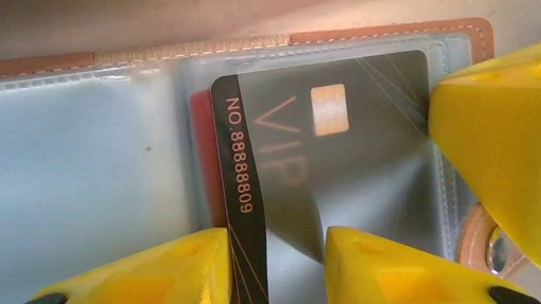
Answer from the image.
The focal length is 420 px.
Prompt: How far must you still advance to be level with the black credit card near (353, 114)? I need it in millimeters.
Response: The black credit card near (353, 114): 16 millimeters.

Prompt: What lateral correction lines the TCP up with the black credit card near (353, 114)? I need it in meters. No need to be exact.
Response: Should be 0.02 meters right.

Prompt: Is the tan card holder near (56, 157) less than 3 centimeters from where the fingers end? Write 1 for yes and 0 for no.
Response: 0

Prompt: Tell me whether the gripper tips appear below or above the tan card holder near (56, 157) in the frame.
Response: The gripper tips appear below the tan card holder near (56, 157) in the frame.

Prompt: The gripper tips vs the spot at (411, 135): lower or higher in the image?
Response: The gripper tips are lower in the image.

